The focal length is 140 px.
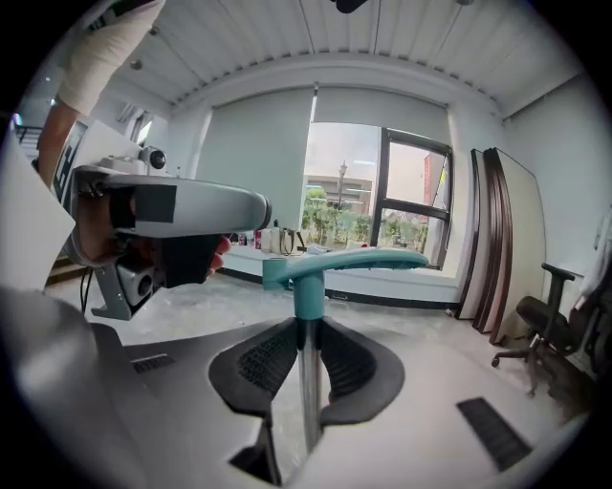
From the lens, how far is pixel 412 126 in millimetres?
1289

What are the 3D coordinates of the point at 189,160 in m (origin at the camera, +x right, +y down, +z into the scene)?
(-1.779, -1.227, 1.645)

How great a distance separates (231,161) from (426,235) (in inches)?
107.49

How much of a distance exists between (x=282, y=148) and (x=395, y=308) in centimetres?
222.0

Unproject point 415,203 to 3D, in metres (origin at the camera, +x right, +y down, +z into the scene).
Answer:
(1.284, -0.465, 1.482)

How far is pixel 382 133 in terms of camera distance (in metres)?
1.384

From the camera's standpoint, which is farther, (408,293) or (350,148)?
(350,148)

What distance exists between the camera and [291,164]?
1582mm

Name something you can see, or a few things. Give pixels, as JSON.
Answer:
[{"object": "teal grip", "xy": [346, 260]}]

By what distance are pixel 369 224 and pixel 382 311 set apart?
3.149 ft

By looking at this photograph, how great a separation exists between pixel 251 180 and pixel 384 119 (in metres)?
1.836

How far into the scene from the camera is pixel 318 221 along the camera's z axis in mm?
1717

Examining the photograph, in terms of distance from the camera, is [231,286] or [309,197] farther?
[309,197]

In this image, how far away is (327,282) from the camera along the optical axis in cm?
143.1

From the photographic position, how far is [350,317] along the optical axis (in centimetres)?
113.8

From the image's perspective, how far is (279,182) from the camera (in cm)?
163.0

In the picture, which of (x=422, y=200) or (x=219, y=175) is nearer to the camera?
(x=422, y=200)

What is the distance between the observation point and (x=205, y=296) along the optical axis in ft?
3.649
